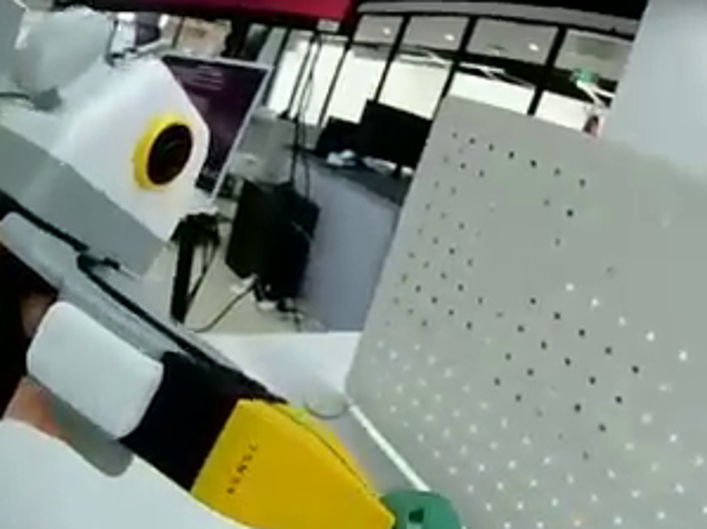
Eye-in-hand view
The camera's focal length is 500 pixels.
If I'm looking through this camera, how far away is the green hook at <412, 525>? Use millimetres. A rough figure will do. 114 mm, roughly.
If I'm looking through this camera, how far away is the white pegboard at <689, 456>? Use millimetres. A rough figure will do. 257 mm, roughly.
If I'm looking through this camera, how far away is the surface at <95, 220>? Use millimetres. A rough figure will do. 144 mm, roughly.
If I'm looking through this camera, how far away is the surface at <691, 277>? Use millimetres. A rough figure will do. 275 mm, roughly.
